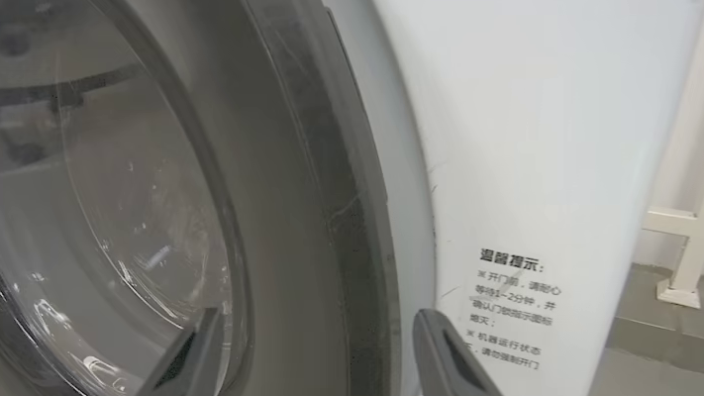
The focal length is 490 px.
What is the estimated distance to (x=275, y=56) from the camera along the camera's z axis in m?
0.148

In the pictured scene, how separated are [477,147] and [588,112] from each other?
36mm

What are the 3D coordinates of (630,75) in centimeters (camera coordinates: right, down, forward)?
(8.1, -3.5, 15.9)

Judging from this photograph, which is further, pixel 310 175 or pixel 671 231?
pixel 671 231

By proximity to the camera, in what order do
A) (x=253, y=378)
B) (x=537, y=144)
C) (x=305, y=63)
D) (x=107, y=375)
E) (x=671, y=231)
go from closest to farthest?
(x=305, y=63), (x=537, y=144), (x=253, y=378), (x=107, y=375), (x=671, y=231)

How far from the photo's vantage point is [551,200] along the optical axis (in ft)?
0.583

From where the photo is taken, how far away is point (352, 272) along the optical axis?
164 millimetres

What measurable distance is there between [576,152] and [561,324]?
6.4cm

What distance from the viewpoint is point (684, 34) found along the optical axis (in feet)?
0.496

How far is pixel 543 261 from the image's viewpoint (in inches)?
7.25

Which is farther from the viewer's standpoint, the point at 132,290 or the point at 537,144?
the point at 132,290

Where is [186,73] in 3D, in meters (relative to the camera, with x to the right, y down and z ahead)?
(-0.059, -0.043, 0.175)

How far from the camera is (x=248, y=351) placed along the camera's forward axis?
0.707 feet

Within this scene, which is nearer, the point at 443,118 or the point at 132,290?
the point at 443,118

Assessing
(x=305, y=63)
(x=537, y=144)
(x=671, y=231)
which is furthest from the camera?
(x=671, y=231)

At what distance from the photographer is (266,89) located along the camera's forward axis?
153 mm

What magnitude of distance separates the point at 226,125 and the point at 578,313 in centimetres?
14.5

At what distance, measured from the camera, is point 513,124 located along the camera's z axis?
0.581 ft

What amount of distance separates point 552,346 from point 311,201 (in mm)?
111

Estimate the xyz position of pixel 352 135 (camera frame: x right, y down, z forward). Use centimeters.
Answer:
(-0.1, -1.8, 14.8)

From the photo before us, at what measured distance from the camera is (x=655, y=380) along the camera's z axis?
883mm

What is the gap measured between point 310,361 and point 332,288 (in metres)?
0.041

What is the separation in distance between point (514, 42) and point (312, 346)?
0.127 m
